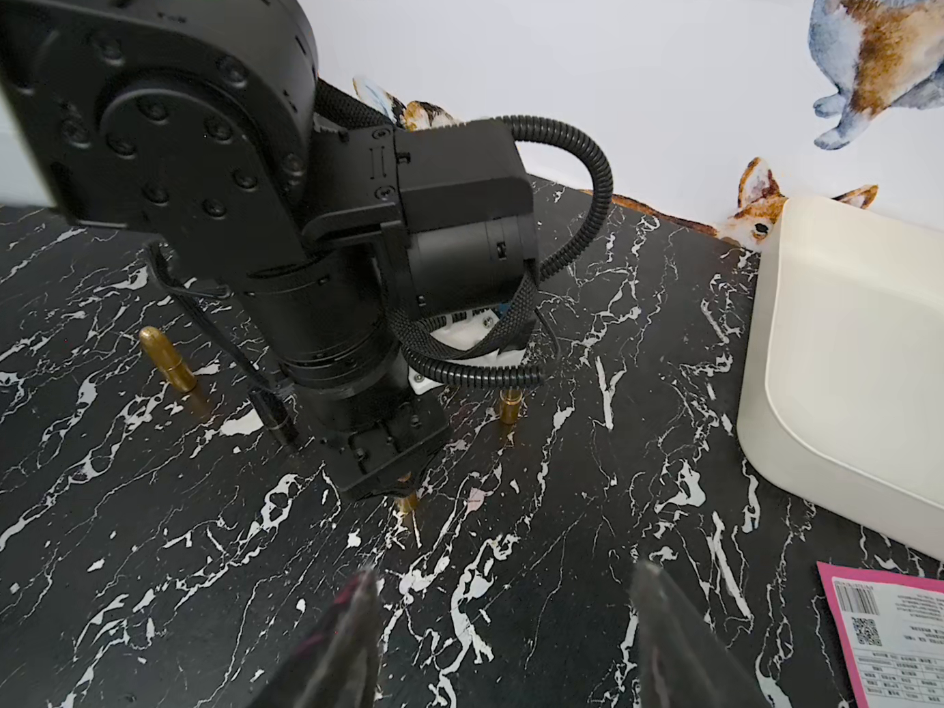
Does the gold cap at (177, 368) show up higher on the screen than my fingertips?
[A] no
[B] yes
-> [B]
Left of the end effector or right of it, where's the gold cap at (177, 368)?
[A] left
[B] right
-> [A]
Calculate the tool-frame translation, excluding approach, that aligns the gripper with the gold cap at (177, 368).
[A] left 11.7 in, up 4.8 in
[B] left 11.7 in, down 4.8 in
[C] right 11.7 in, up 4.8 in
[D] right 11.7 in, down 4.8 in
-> [B]
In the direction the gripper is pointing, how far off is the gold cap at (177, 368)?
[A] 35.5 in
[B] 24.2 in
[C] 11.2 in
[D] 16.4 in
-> [C]
